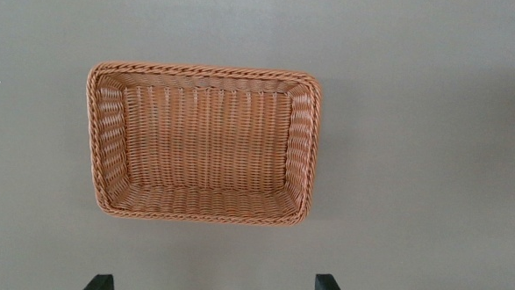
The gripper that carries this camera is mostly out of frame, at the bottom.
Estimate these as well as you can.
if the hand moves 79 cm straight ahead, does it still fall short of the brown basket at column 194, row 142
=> No.
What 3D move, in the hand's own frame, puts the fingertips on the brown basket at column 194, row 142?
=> 2.4 in to the left, 1.7 in up and 15.8 in forward.
